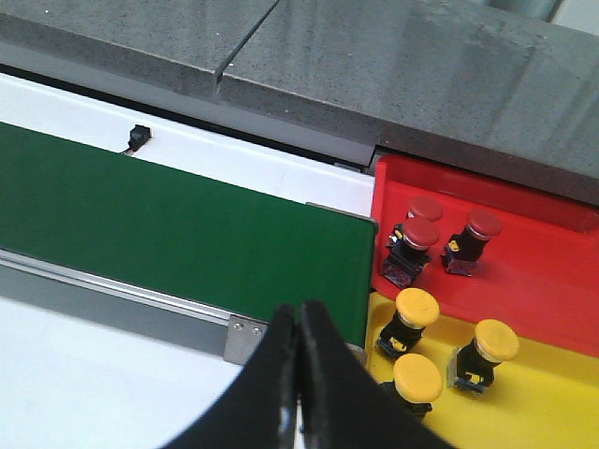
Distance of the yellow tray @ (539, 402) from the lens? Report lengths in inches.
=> Looks like 17.0 inches.
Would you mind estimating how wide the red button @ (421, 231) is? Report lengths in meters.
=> Something like 0.037 meters.
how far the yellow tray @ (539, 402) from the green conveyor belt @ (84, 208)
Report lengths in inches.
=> That's roughly 17.9 inches.
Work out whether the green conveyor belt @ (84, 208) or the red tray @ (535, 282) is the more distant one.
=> The red tray is deeper.
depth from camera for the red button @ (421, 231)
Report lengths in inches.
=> Roughly 18.2 inches.
